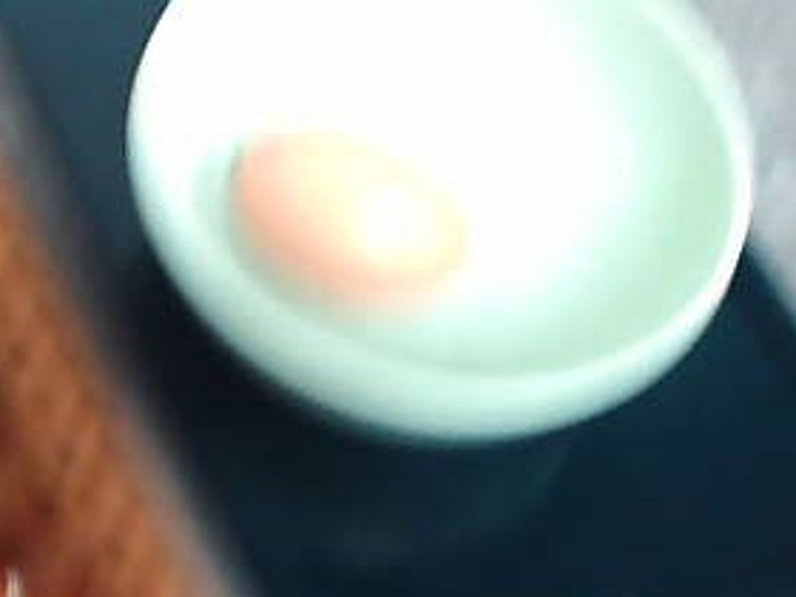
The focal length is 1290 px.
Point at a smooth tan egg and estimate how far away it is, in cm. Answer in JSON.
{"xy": [351, 223], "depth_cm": 32.9}
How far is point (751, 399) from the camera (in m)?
0.339
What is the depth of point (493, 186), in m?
0.345
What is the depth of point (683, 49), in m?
0.314
